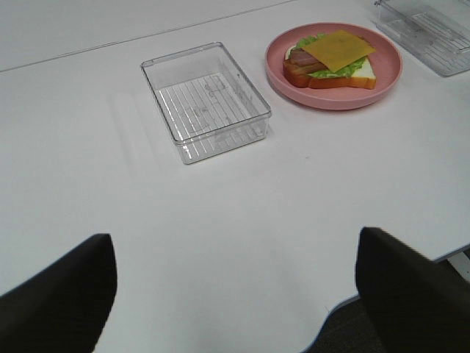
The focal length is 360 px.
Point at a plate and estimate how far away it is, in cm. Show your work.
Location: (385, 60)
Edges: (266, 66), (402, 66)
Span in the image = 402 - 266 = 136 px
Real span ≈ 20.4 cm
Depth = focal length × real span / span in the image = 360 × 20.4 / 136 = 54.0 cm
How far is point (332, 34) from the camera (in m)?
0.599
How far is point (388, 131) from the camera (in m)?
0.502
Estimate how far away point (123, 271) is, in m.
0.382
